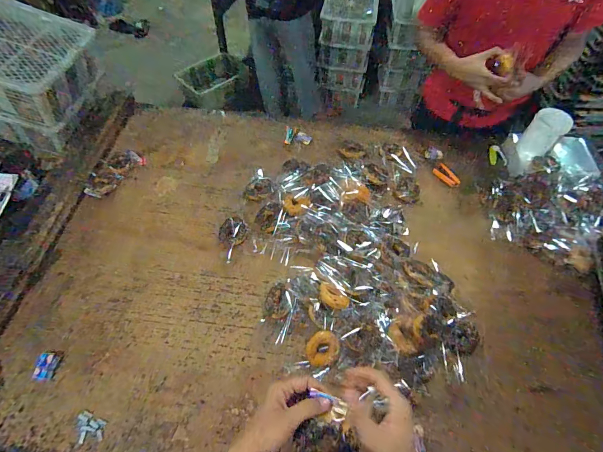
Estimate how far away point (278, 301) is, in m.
0.921
